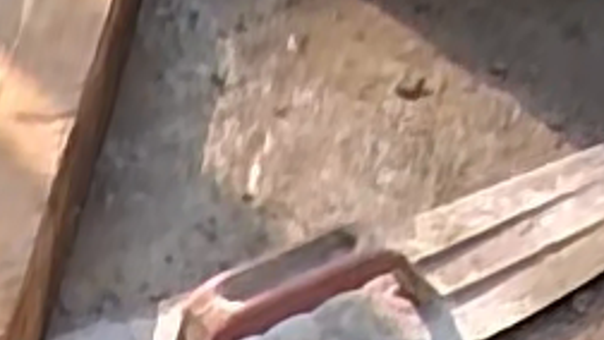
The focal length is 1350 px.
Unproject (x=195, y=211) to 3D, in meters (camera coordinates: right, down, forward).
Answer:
(-0.049, 0.019, 0.624)

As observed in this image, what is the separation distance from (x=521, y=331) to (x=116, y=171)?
20.5cm

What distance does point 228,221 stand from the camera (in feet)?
2.032

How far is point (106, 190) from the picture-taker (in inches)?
25.23

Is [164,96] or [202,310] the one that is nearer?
[202,310]

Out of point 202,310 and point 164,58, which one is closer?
point 202,310

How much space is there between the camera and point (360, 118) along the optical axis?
67.7cm

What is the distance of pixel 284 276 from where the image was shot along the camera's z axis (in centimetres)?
52.6

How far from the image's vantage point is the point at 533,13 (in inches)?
29.24

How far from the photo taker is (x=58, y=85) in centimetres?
60.8

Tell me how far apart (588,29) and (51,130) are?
0.305m

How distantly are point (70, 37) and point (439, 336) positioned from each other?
0.219m

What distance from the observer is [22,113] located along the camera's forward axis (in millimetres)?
598

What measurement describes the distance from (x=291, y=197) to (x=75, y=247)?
10.2 cm

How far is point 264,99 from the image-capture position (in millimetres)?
690

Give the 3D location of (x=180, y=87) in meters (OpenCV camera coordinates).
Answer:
(-0.061, -0.042, 0.688)

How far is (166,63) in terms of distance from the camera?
698mm

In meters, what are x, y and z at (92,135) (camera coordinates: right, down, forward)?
(-0.099, -0.017, 0.637)

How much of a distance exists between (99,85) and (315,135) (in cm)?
10.9

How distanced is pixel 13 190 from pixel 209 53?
0.603 feet
